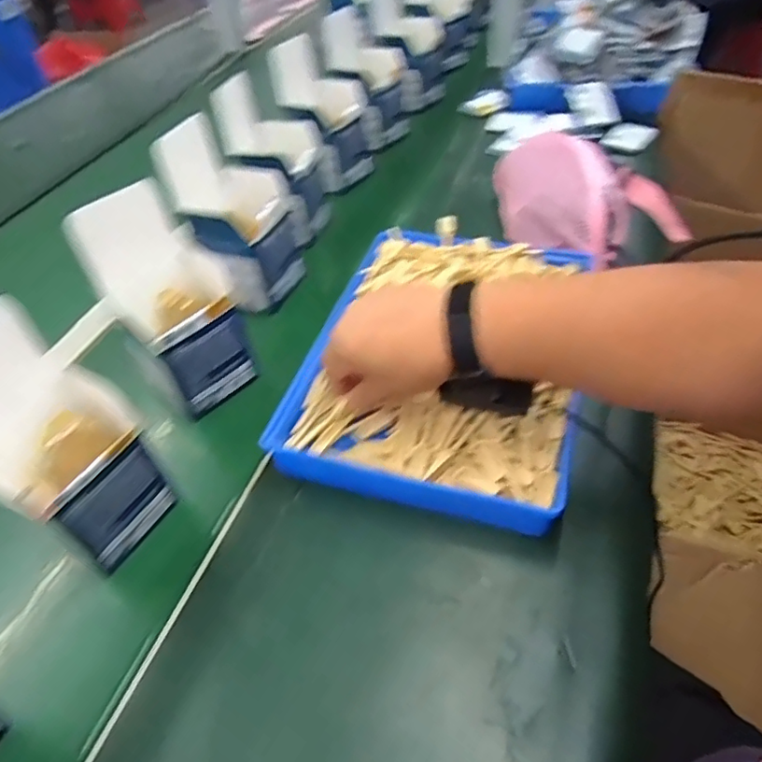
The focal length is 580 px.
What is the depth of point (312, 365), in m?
0.495
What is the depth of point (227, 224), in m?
0.558
